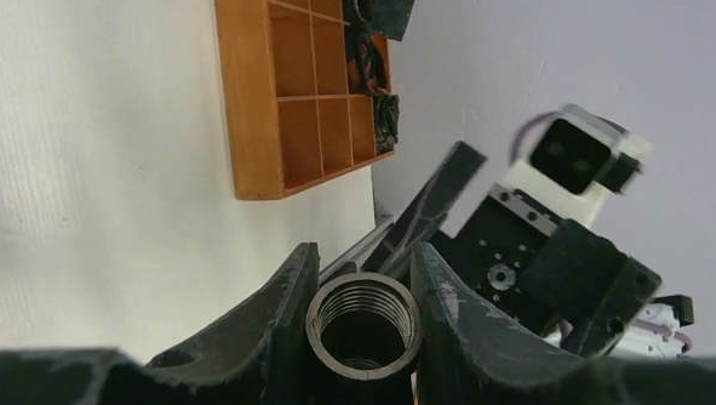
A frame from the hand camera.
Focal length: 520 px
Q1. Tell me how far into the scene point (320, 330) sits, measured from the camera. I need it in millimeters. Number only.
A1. 119

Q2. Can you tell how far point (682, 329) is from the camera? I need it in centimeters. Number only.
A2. 51.1

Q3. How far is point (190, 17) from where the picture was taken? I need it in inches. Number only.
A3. 16.5

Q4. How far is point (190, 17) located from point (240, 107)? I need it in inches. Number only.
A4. 3.3

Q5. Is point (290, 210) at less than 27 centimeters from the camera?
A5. No.

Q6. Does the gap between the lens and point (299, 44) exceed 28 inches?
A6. No.

